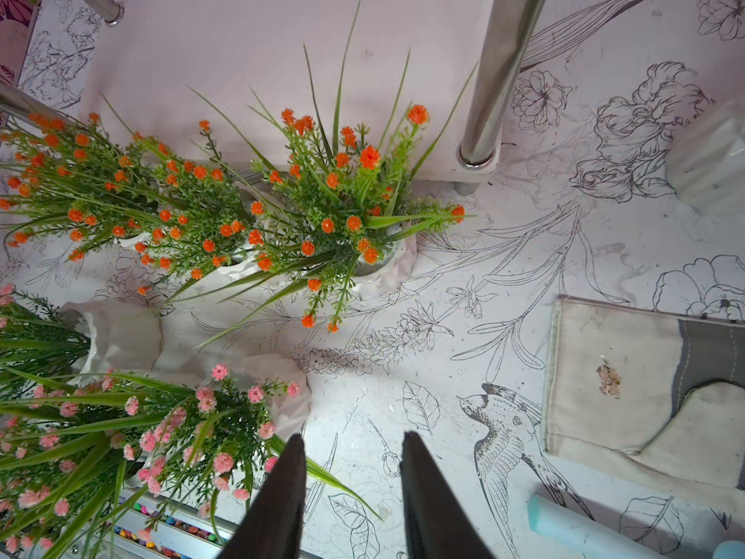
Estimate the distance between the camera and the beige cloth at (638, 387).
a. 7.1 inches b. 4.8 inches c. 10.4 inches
c
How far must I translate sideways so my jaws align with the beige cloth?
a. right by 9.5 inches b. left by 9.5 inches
a
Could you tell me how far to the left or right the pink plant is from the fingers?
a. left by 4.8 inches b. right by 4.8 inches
a
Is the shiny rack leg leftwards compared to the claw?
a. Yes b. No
b
